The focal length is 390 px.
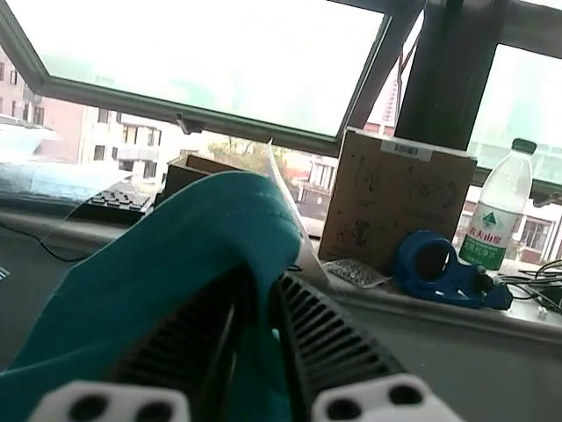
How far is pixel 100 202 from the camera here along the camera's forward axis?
0.570m

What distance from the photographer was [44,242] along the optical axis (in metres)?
0.514

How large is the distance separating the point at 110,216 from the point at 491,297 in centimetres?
54.5

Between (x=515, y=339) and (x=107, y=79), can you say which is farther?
(x=107, y=79)

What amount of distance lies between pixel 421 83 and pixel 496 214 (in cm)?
23.0

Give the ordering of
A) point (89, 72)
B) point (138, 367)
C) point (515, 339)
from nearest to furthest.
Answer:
point (138, 367) → point (515, 339) → point (89, 72)

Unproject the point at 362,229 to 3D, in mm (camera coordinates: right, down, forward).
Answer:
(104, 26, 582)

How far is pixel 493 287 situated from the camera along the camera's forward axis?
0.552m

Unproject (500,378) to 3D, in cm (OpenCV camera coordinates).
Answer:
(28.3, 22.6, 53.8)

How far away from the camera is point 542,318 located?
554mm

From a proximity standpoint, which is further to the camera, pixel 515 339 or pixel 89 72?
pixel 89 72

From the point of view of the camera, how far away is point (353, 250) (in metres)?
0.591

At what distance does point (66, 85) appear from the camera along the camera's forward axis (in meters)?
0.721

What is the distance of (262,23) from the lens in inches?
22.72

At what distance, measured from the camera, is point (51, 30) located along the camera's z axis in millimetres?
641

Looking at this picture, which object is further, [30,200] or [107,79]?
[107,79]

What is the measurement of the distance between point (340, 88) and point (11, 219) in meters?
0.519

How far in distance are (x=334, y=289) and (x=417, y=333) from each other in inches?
5.12

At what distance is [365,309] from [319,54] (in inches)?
15.17

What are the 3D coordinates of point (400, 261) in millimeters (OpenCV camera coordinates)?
(157, 72, 568)

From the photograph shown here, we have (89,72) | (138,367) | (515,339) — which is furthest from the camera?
(89,72)

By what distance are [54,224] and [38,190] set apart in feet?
0.310

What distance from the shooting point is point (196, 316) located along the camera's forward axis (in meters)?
0.104
